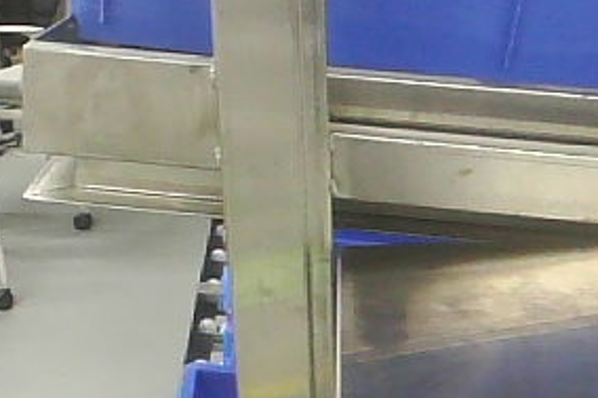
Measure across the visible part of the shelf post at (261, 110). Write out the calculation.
Real span ≈ 6.2 cm
Opposite edges: (219, 112), (327, 108)
Span in the image = √((327 − 219)² + (112 − 108)²) = 108 px
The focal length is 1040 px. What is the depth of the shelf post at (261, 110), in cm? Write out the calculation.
Distance from the camera = focal length × real span ÷ span in the image = 1040 × 6.2 ÷ 108 = 59.7 cm
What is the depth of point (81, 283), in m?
2.66
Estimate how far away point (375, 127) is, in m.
0.64
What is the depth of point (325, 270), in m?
0.63
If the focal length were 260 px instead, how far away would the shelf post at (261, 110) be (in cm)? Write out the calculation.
Distance from the camera = focal length × real span ÷ span in the image = 260 × 6.2 ÷ 108 = 14.9 cm
